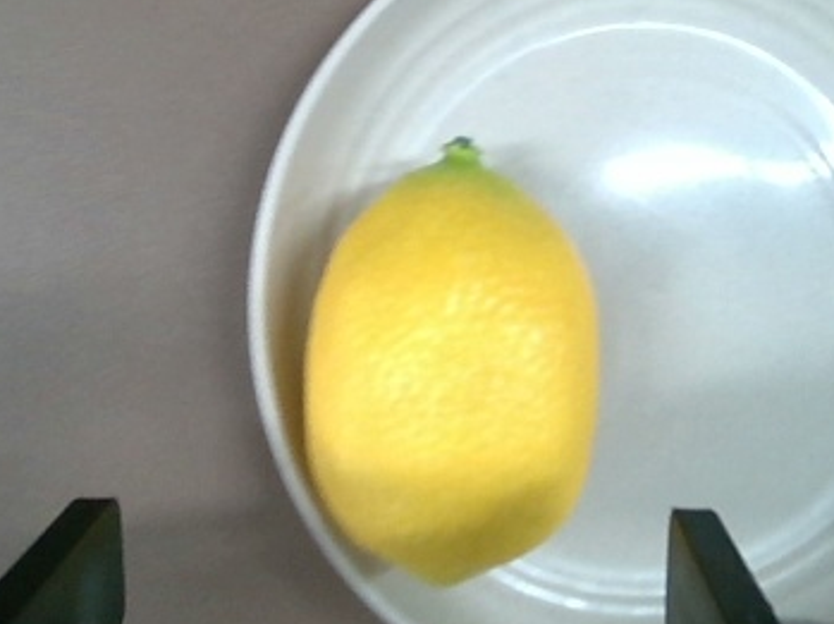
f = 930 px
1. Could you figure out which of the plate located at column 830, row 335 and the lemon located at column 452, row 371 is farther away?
the plate
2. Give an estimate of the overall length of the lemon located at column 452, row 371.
about 9 centimetres
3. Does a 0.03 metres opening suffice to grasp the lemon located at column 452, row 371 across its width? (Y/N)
N
